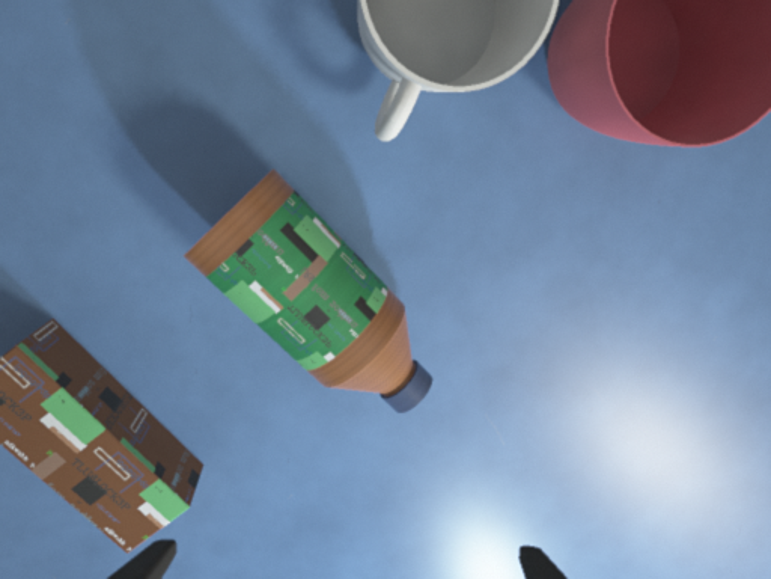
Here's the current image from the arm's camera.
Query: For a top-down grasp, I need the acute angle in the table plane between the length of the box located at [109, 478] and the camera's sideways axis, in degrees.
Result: 53°
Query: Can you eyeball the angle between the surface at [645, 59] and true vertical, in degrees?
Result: 90°
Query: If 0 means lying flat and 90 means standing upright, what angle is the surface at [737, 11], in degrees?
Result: 86°
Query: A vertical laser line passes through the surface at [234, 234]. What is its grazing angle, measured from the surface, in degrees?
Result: 89°
